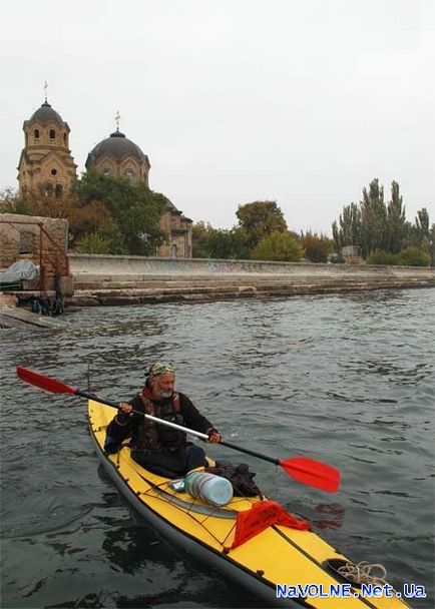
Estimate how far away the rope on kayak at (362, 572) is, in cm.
341.4
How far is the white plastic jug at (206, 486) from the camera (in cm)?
423.8
